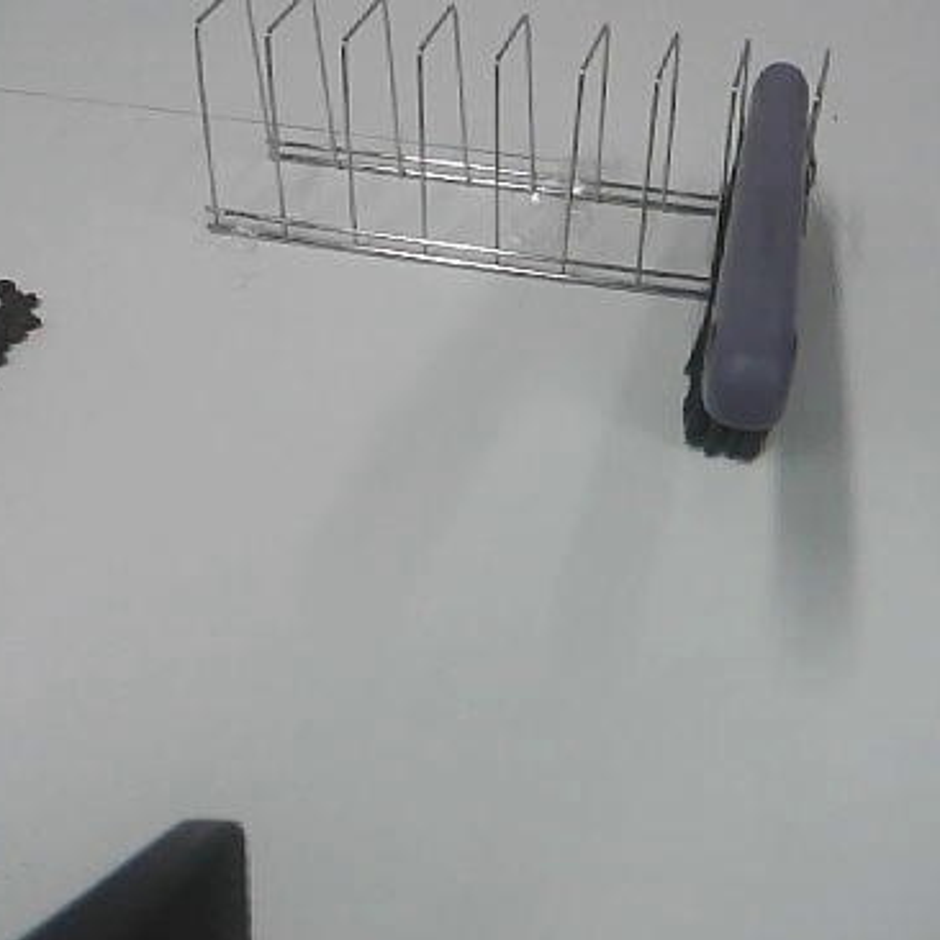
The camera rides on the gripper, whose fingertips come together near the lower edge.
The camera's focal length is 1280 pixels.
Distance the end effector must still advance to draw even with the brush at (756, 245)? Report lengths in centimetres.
36.9
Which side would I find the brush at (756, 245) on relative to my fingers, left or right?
right
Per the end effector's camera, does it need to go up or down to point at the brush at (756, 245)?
up
